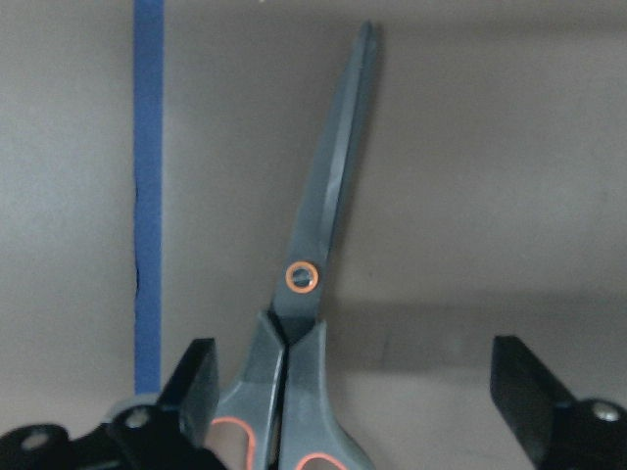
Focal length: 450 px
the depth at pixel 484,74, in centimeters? Around 14.0 cm.
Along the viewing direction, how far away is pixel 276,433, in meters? Close to 0.151 m.
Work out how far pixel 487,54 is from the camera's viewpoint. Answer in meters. Depth: 0.140 m.
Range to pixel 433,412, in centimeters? 15.2 cm, roughly.
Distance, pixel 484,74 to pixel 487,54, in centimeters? The distance is about 0.6 cm.
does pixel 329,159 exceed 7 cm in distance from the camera yes
